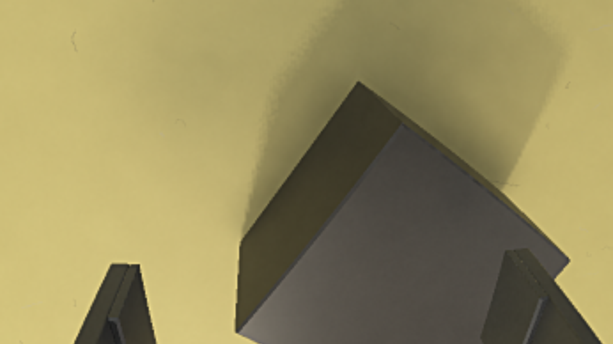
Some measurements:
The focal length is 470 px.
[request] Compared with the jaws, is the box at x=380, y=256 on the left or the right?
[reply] right
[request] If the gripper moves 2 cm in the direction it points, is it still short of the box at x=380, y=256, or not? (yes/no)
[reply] yes
